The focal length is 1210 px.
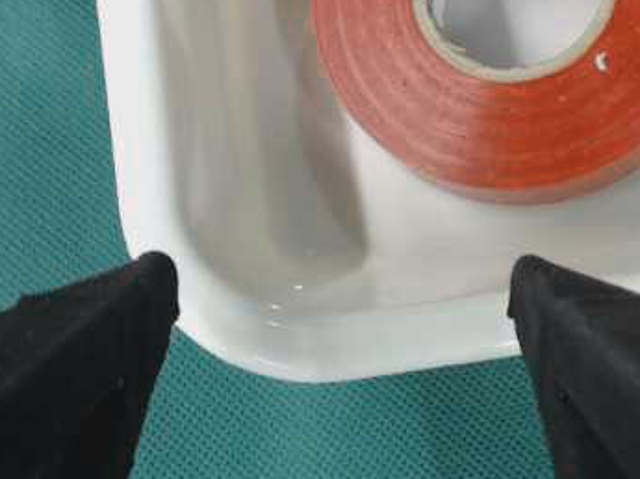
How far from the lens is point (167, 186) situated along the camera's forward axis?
0.189 m

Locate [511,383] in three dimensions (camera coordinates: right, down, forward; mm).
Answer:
(36, 27, 226)

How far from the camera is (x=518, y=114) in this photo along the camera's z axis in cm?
20.9

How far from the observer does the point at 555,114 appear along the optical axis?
0.207 meters

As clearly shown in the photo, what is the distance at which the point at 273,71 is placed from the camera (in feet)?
0.780

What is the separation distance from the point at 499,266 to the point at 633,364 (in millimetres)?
120

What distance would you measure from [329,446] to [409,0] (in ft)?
0.271

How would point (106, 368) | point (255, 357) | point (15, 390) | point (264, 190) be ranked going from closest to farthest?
point (15, 390)
point (106, 368)
point (255, 357)
point (264, 190)

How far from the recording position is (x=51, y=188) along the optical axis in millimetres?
234

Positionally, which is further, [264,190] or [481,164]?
[264,190]

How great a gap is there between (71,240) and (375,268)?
2.29 inches

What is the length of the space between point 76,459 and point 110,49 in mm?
87

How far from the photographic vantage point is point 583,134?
0.206m

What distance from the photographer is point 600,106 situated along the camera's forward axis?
0.674 feet

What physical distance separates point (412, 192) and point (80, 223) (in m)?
0.064

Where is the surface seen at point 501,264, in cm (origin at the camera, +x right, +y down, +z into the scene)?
(3.5, 0.5, 22.8)

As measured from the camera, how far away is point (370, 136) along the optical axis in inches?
8.47

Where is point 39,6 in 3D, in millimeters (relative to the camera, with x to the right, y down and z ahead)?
(-56, -46, 242)

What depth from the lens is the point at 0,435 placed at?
0.317 feet

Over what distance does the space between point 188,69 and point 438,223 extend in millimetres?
58

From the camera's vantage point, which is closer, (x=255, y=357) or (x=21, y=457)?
(x=21, y=457)

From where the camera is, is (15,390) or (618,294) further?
(618,294)

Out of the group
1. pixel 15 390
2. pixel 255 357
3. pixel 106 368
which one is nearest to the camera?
pixel 15 390
